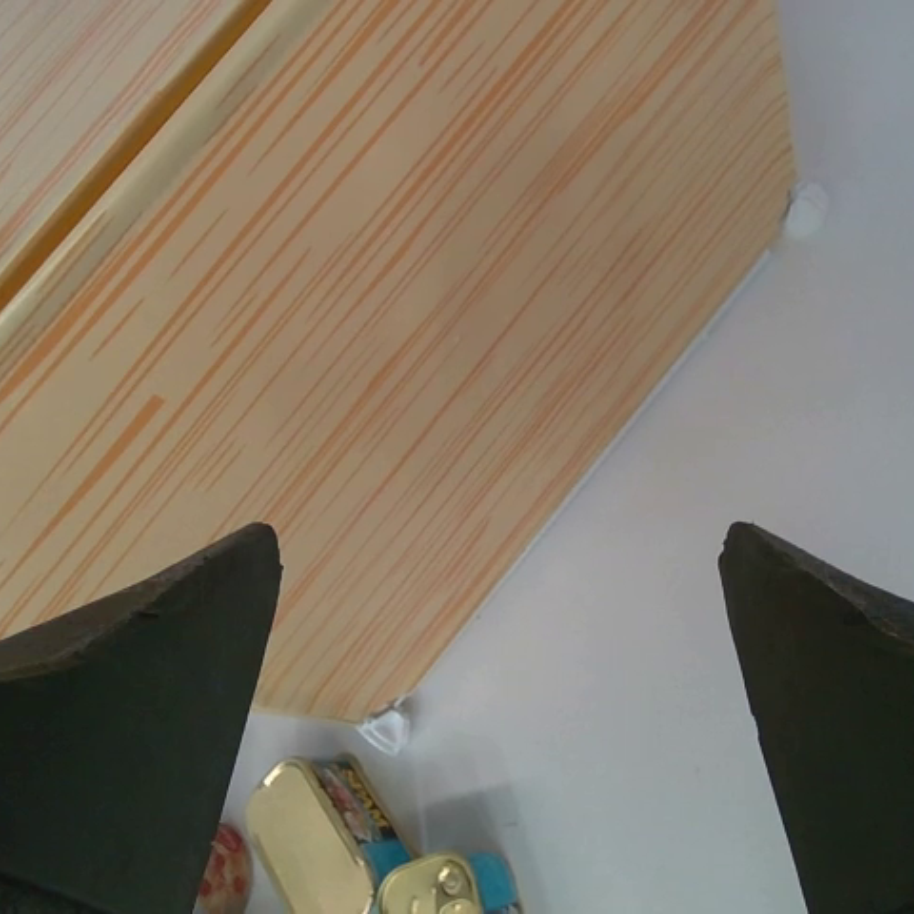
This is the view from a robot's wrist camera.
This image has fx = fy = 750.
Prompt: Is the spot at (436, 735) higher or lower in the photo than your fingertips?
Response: Lower.

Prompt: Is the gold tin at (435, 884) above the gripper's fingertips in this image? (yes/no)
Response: No.

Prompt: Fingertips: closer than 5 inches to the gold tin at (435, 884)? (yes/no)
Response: No.

